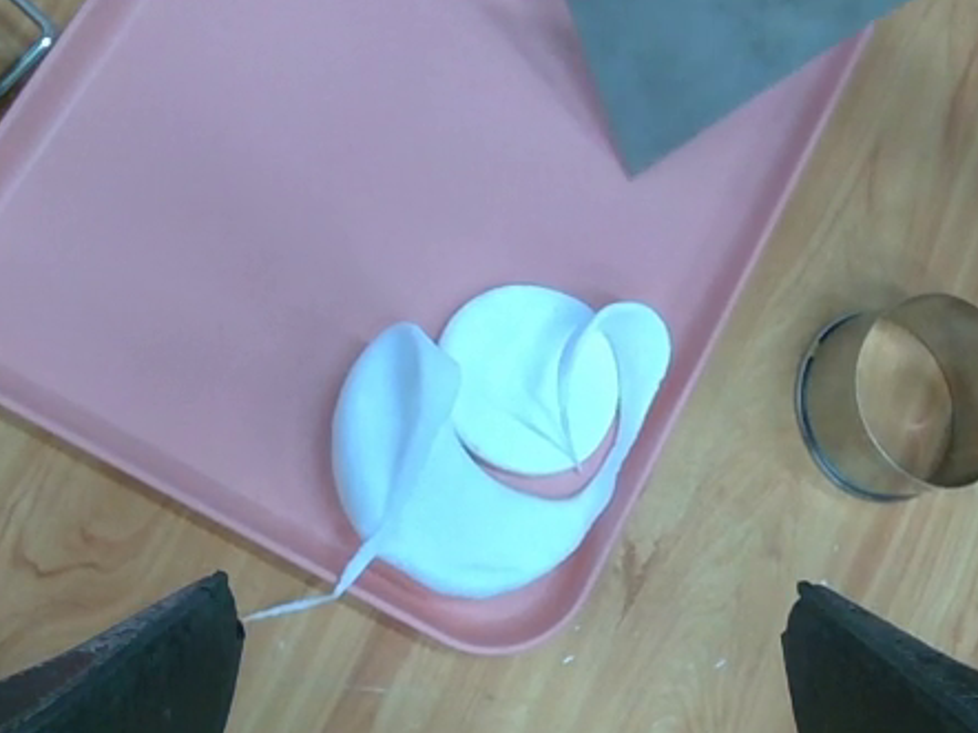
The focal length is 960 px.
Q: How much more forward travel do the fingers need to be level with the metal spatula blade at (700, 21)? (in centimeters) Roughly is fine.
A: 22 centimeters.
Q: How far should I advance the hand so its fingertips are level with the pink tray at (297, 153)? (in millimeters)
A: 195 millimeters.
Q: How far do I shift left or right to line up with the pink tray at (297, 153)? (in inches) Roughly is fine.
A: Left 3 inches.
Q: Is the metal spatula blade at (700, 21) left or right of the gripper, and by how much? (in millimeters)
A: Right 57 millimeters.
